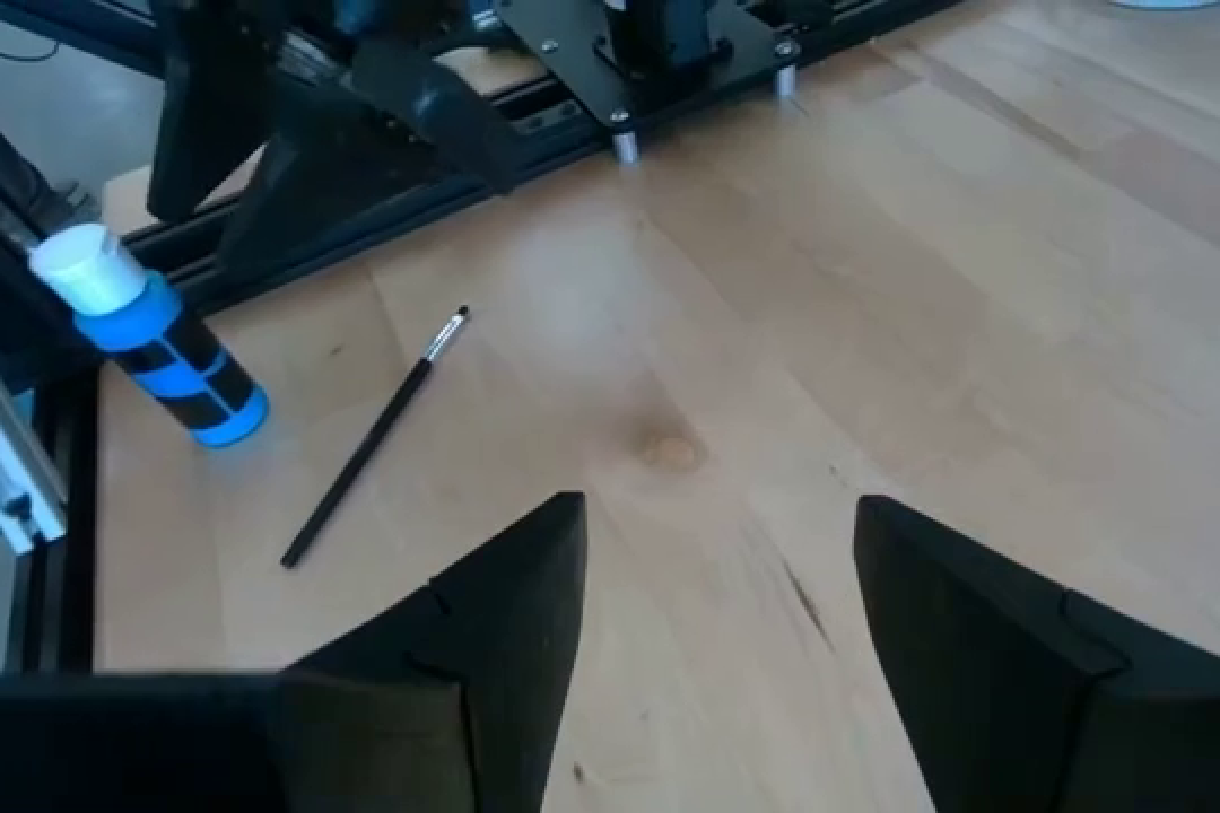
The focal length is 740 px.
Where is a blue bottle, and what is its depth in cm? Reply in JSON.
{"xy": [134, 319], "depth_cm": 26.8}
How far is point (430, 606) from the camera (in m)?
0.07
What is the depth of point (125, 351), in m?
0.27
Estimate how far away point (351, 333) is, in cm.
35.6
